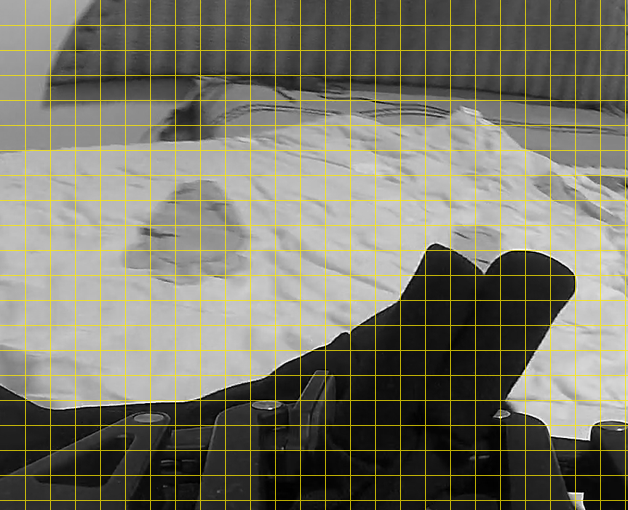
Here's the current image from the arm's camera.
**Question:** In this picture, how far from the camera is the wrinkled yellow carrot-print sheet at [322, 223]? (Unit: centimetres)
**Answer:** approx. 52.1 centimetres

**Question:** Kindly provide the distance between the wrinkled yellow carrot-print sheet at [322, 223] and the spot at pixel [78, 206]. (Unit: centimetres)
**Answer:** approx. 25.2 centimetres

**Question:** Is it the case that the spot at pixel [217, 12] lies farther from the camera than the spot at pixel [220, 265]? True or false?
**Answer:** true

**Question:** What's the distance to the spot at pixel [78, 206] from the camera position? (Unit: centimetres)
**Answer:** approx. 51.4 centimetres

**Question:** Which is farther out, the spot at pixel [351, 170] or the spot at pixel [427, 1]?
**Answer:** the spot at pixel [427, 1]

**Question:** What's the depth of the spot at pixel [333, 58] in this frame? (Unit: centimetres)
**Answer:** approx. 138.9 centimetres

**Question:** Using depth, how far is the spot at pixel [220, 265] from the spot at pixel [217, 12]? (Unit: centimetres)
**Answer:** approx. 103.4 centimetres

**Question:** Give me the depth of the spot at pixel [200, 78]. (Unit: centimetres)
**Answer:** approx. 127.6 centimetres

